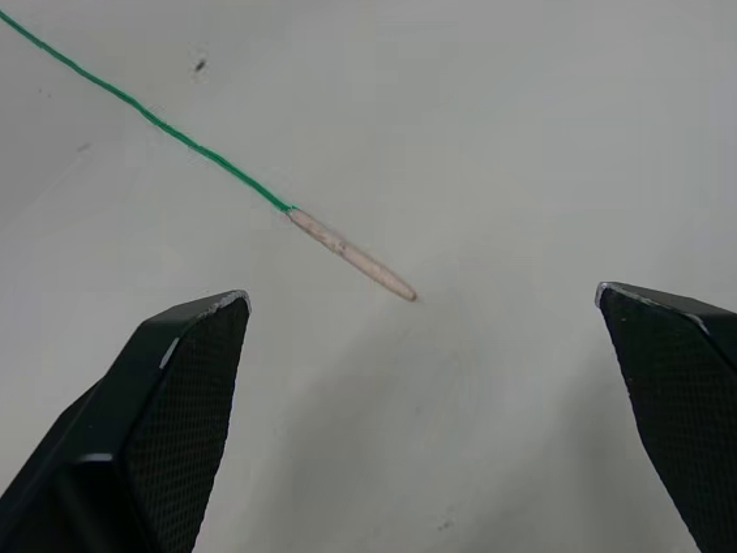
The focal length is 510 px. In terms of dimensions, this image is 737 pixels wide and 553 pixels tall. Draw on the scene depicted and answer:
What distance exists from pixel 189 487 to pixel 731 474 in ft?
0.238

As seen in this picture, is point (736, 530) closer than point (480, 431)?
Yes

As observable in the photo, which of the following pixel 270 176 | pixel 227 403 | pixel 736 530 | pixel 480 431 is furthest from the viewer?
pixel 270 176

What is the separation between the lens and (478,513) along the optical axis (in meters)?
0.116

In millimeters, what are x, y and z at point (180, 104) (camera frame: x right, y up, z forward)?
(-74, 68, 201)

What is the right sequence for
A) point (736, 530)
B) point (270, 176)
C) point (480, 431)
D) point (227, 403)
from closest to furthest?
point (736, 530) → point (227, 403) → point (480, 431) → point (270, 176)

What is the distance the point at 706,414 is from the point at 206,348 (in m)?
0.073

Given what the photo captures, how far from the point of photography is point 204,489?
0.257ft

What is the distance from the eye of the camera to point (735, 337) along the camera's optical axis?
6.7 cm

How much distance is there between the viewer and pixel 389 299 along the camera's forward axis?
14.7 cm

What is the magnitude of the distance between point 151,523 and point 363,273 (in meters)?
0.099

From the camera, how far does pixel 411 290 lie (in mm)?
146

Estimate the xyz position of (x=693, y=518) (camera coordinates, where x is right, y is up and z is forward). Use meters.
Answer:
(0.048, -0.036, 0.074)

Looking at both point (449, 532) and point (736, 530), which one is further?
point (449, 532)

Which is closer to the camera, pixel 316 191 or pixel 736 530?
pixel 736 530

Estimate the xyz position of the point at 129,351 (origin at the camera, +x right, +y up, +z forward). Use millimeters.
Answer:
(-32, -10, 70)

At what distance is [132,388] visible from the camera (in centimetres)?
6.3

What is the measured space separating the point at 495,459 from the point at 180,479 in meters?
0.078

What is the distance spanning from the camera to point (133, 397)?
62mm

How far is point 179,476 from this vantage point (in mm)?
68

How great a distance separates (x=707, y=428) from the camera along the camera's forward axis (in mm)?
69

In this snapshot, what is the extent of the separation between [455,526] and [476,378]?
0.116 feet
